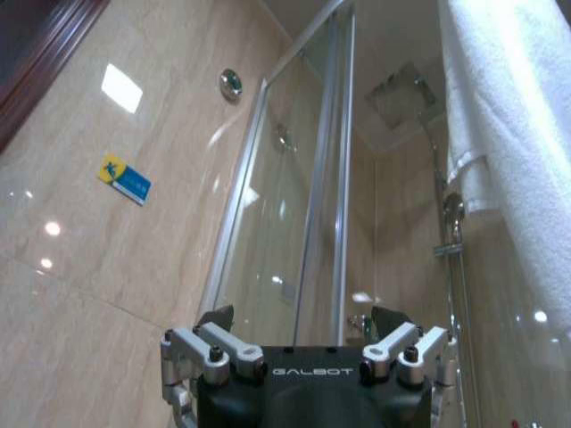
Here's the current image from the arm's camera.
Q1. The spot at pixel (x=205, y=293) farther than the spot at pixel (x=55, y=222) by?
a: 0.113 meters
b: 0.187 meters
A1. b

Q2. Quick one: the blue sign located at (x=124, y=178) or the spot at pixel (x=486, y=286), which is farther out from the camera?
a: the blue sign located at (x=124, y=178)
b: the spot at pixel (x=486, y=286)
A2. b

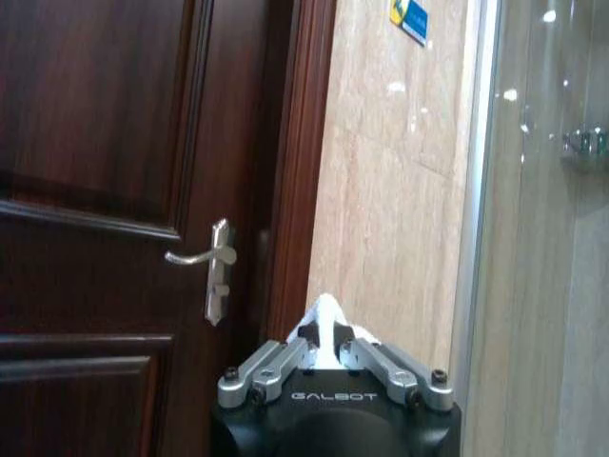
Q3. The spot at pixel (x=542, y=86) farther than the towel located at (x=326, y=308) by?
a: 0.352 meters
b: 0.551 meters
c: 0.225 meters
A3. b

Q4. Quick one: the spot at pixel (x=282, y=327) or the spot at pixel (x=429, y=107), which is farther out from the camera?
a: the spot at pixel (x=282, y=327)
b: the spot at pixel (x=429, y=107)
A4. b

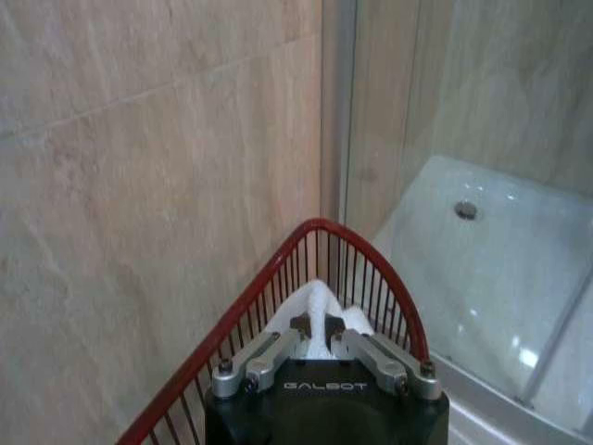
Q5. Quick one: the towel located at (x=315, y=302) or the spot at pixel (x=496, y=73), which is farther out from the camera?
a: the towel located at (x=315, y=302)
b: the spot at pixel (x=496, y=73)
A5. b

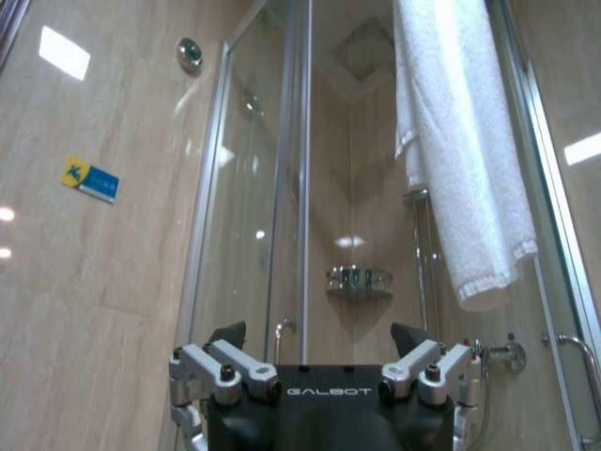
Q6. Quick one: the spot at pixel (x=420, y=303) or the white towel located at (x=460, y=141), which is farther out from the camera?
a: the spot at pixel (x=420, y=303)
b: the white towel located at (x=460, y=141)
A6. a

